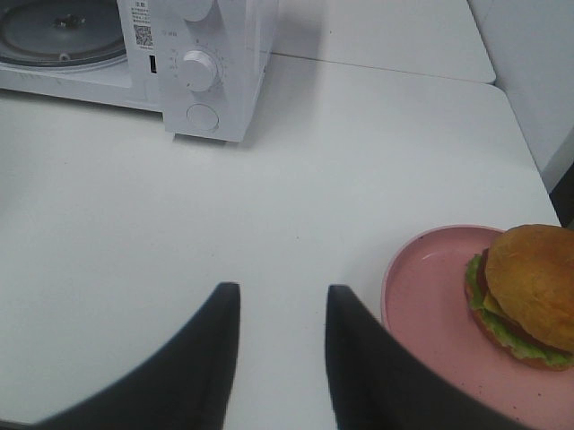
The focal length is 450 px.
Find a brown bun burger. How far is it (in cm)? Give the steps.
Location: (518, 286)
Endpoints: (519, 227), (519, 359)
Size in pixels = 359 - 227 = 132 px
Actual size ≈ 10.3 cm
Distance = focal length × actual size / size in pixels = 450 × 10.3 / 132 = 35.1 cm
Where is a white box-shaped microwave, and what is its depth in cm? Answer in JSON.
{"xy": [186, 60], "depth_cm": 43.2}
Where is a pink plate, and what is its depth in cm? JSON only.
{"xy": [427, 317], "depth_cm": 38.4}
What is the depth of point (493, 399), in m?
0.067
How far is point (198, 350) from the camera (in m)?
0.085
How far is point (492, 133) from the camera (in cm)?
57.8
